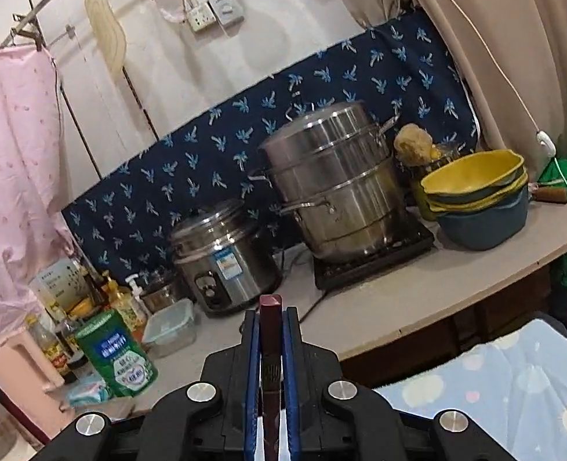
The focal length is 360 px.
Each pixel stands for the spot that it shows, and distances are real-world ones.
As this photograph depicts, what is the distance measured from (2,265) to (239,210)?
0.77 metres

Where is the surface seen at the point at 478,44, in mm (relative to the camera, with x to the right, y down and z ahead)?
(547, -516, 797)

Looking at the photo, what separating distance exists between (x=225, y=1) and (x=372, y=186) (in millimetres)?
827

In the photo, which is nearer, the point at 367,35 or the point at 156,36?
the point at 367,35

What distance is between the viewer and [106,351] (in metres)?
0.67

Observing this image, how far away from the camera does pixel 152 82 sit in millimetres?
1134

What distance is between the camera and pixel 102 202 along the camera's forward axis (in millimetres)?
1152

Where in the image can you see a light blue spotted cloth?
(559,423)

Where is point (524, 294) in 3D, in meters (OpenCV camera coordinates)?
(0.531, 0.138, 0.654)

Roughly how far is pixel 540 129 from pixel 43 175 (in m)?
1.64

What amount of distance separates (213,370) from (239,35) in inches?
47.93

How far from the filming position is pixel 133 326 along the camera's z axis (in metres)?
1.00

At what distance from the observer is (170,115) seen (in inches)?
45.77

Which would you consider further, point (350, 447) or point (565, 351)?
point (565, 351)

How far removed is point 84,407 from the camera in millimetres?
670

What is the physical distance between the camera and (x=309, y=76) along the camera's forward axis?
100.1cm

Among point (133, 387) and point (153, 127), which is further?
point (153, 127)

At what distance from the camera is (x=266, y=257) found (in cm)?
95.5
